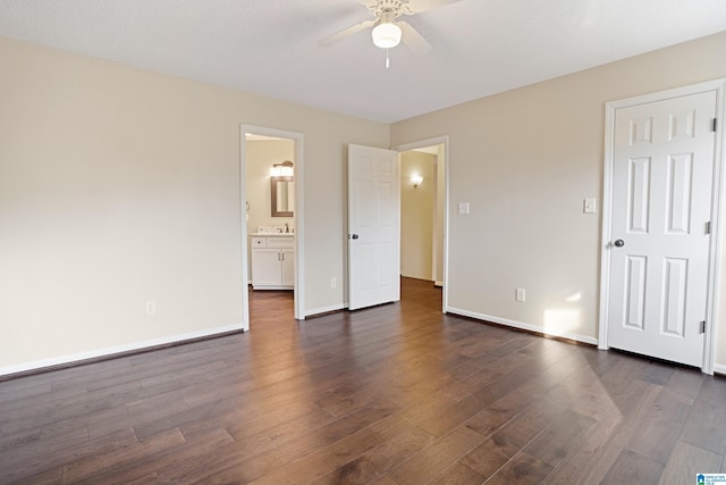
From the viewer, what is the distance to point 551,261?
11.7 ft

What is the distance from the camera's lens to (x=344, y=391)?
2498 mm

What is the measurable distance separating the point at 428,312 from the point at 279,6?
3526 mm

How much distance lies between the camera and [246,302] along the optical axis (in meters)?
3.92

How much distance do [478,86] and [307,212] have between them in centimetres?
228

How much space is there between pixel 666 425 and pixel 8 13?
4.68 m

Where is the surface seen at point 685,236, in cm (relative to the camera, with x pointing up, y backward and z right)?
(4, -277, 245)

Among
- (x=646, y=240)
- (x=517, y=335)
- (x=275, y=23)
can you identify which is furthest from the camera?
(x=517, y=335)

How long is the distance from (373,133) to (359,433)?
12.8 feet

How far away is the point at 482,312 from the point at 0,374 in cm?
430

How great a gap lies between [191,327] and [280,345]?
3.04ft

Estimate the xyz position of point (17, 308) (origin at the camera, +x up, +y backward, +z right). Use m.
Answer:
(-0.50, -2.75, -2.60)

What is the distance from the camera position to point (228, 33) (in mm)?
2596

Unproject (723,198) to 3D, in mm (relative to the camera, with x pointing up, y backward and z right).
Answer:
(316, -2615, 2577)

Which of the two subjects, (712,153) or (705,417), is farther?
(712,153)

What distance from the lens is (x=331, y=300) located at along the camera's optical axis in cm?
462

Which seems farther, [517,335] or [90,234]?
[517,335]

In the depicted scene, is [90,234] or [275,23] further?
[90,234]

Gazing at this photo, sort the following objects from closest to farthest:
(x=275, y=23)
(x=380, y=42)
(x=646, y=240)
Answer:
1. (x=380, y=42)
2. (x=275, y=23)
3. (x=646, y=240)

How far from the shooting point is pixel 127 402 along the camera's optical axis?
2.37 meters

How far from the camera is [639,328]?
9.95 ft

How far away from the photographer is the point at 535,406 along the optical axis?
2.28 meters

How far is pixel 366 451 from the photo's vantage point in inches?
73.0
